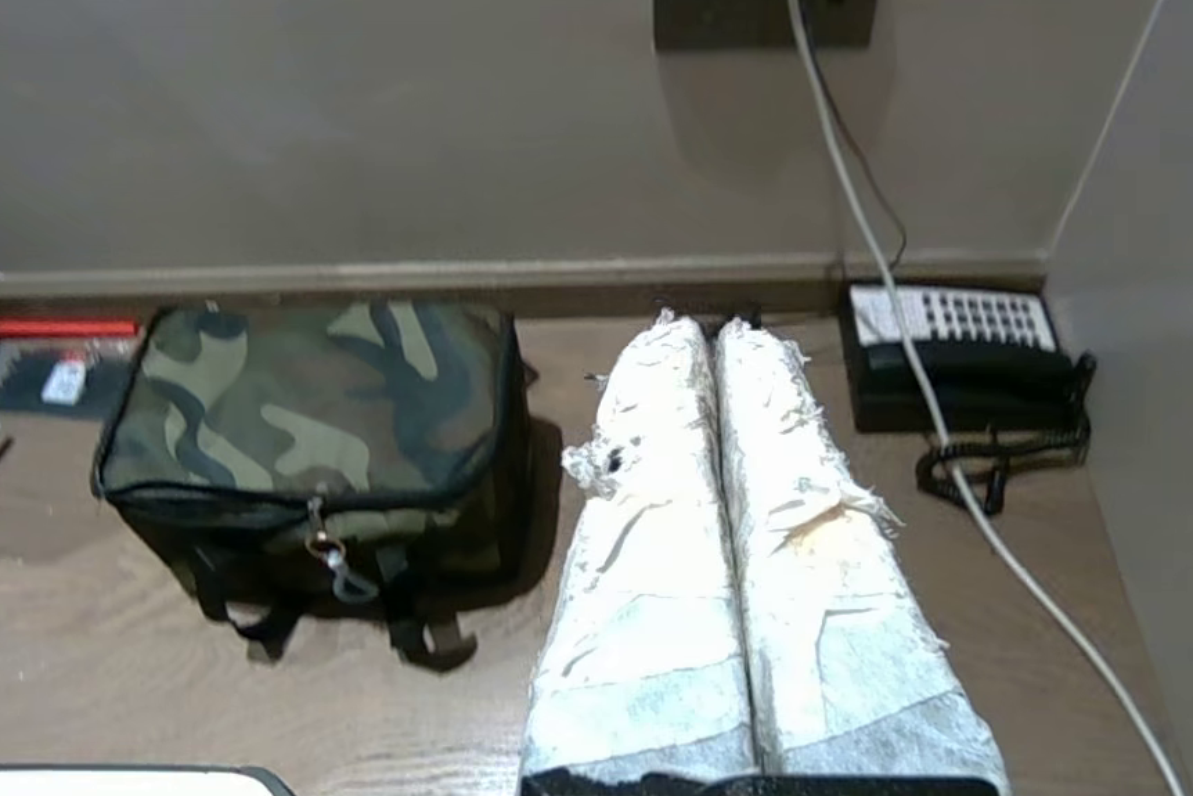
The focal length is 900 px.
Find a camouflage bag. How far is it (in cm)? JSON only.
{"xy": [312, 461], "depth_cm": 68.7}
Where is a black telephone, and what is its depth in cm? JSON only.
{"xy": [1012, 385], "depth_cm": 83.6}
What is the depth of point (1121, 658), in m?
0.73
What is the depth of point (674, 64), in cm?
74.7
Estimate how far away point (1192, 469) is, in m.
0.67
